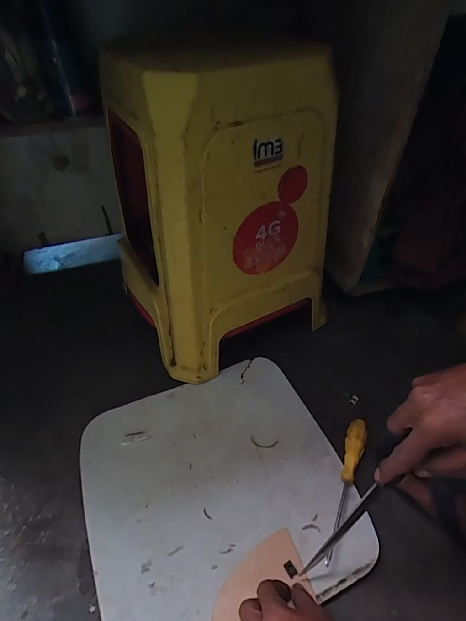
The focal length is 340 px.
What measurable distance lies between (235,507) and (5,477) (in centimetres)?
36.7

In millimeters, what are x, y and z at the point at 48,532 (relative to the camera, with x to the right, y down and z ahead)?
(-264, 317, 482)

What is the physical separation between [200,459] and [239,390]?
13.7 centimetres

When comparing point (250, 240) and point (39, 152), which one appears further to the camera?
point (39, 152)

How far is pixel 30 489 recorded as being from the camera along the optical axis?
0.520 m

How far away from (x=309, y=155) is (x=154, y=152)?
21.1cm

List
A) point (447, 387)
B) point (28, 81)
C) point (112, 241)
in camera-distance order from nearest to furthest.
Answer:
point (447, 387) < point (28, 81) < point (112, 241)

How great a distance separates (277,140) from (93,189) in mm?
532

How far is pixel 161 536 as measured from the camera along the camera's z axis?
476 mm

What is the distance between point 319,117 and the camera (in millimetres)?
419

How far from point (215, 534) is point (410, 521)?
0.283 m

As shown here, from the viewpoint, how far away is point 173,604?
1.408 ft

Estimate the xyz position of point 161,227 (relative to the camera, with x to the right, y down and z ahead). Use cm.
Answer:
(-9.5, -11.0, 44.8)

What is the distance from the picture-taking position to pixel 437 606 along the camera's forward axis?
0.439m

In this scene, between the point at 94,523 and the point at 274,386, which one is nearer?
the point at 94,523

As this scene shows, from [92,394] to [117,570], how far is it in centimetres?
28.9

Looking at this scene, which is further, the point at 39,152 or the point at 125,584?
the point at 39,152

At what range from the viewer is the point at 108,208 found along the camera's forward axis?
2.714 ft

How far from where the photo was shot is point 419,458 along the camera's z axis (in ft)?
1.050

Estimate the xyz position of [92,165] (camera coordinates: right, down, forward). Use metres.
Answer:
(-0.307, -0.319, 0.739)

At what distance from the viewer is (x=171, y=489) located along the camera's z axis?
0.517 meters

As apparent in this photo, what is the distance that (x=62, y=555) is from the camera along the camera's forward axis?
1.524 ft

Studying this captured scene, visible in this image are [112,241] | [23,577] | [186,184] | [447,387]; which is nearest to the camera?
[447,387]
